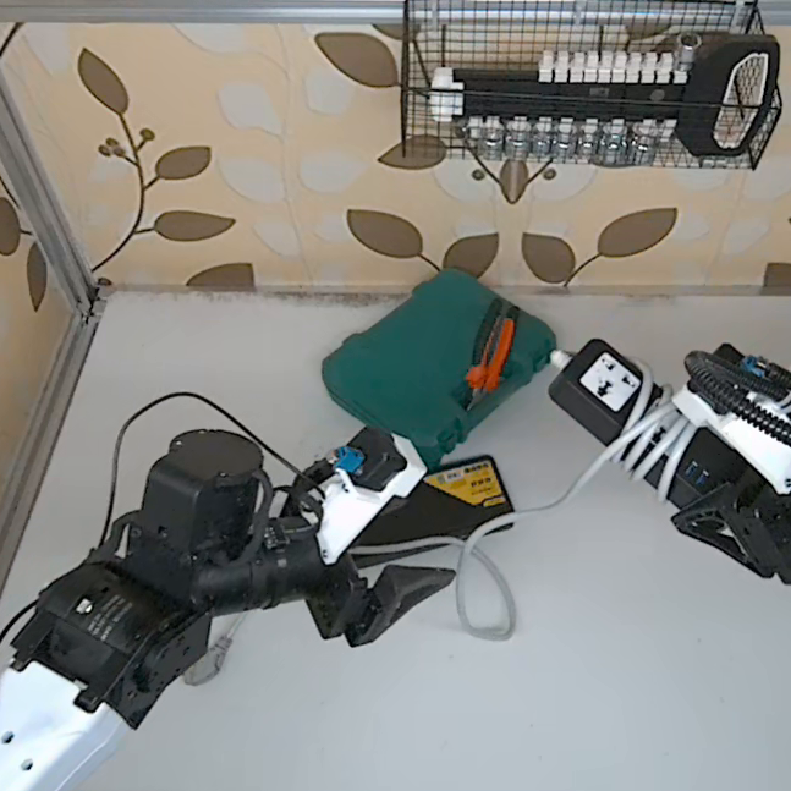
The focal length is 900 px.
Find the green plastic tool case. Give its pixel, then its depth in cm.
(455, 342), 108.6 cm
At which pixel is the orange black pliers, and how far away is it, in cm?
(483, 379), 106.8 cm
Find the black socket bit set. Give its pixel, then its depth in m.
(713, 95), 0.850 m
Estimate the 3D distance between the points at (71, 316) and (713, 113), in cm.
90.5
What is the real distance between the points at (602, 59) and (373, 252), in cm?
48.3
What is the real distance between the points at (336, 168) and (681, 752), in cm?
75.9
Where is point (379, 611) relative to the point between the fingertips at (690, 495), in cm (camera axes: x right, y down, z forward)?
-22.2, 7.2, -5.1
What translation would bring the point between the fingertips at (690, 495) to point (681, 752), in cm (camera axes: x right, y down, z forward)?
4.3, 26.7, 19.4
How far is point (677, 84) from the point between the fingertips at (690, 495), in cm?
41.0
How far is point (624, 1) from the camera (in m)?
0.913
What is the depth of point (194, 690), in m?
0.885
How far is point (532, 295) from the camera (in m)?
1.244
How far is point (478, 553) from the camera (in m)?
0.968
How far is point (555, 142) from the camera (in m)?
0.901
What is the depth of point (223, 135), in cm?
107.5
